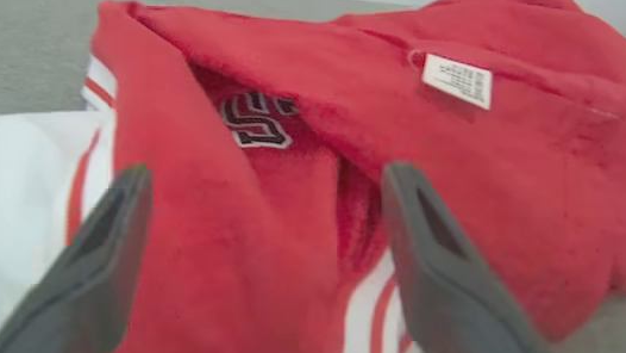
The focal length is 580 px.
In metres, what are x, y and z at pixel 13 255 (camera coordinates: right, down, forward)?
(-0.082, 0.022, 0.151)

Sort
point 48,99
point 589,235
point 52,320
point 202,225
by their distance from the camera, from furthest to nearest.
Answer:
1. point 48,99
2. point 589,235
3. point 202,225
4. point 52,320

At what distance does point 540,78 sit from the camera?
0.241 meters

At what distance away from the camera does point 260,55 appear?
0.232 metres

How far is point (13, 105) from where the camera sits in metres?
0.241

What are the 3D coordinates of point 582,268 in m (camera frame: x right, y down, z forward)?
(0.089, 0.031, 0.200)

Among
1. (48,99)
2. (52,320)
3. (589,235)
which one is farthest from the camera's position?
(48,99)

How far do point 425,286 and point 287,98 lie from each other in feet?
0.458

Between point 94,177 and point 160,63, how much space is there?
0.065 meters

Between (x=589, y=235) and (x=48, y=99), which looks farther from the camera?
(x=48, y=99)

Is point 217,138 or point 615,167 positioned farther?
point 615,167

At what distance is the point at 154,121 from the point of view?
18.2 centimetres

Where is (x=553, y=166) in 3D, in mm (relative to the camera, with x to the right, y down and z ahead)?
(90, -4, 226)

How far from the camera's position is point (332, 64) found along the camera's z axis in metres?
0.236

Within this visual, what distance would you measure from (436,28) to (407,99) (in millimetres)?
66

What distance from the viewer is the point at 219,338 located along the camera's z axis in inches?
6.01

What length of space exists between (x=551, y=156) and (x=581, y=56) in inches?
2.69

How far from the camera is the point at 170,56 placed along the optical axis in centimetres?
21.8

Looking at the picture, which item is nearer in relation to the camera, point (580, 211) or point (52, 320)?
point (52, 320)

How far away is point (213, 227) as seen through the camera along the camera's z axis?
6.24 inches

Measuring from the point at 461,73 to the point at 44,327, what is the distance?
0.196m

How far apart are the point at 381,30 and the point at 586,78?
8.8 centimetres

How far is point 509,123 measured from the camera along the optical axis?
0.234m
